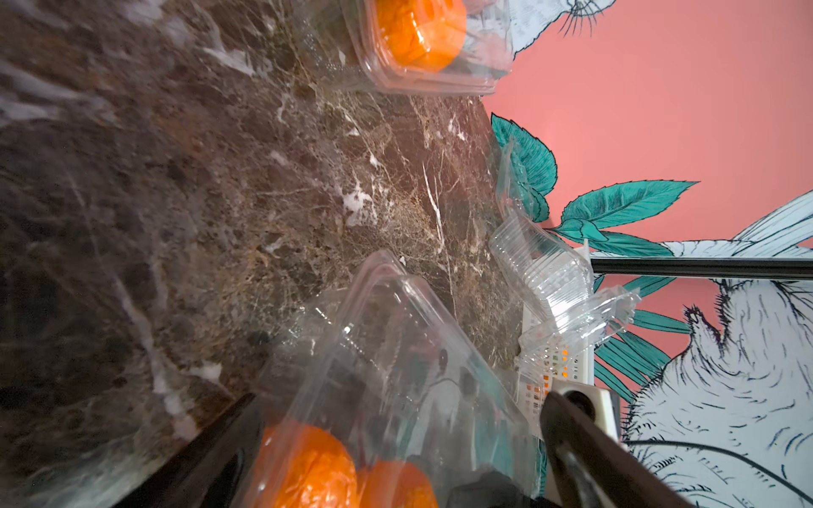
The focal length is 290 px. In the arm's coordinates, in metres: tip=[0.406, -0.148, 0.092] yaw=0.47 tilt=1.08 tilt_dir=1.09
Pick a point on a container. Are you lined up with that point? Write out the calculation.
Container: at (405, 46)
Where the gripper would land if lowered vertically: (270, 366)
Offset right in the image ≈ 0.043 m
Offset up in the image ≈ 0.157 m
Image right, in the arm's axes = (cos(yaw), sin(yaw)) = (cos(0.47), sin(0.47)) = (0.892, 0.453)
Image up, in the arm's axes = (-sin(yaw), cos(yaw)) = (-0.453, 0.892)
Move = offset right × image right + offset up × image up = 0.043 × (0.892, 0.453) + 0.157 × (-0.453, 0.892) = (-0.033, 0.160) m
Goal = tip + move = (0.406, -0.148) + (-0.033, 0.160) = (0.373, 0.012) m
Length of the move = √((-0.033)² + 0.160²) = 0.163 m
Lined up (within 0.02 m)? 0.163 ≥ 0.02, so no
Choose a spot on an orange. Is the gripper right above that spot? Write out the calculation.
Orange: at (421, 27)
Where the gripper would land if lowered vertically: (270, 366)
Offset right in the image ≈ 0.043 m
Offset up in the image ≈ 0.162 m
Image right, in the arm's axes = (cos(yaw), sin(yaw)) = (cos(0.47), sin(0.47)) = (0.892, 0.453)
Image up, in the arm's axes = (-sin(yaw), cos(yaw)) = (-0.453, 0.892)
Move = offset right × image right + offset up × image up = 0.043 × (0.892, 0.453) + 0.162 × (-0.453, 0.892) = (-0.035, 0.164) m
Goal = tip + move = (0.406, -0.148) + (-0.035, 0.164) = (0.371, 0.016) m
Length of the move = √((-0.035)² + 0.164²) = 0.168 m
Lined up (within 0.02 m)? 0.168 ≥ 0.02, so no
